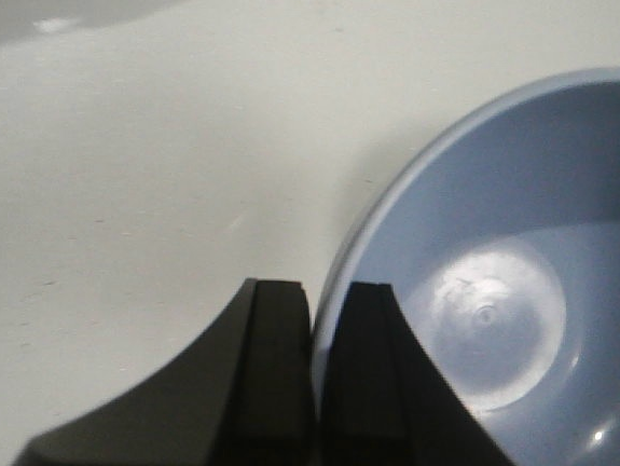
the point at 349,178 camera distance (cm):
31
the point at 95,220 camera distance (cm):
28
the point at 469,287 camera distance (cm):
17
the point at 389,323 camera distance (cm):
10
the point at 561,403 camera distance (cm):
17
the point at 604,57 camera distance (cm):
35
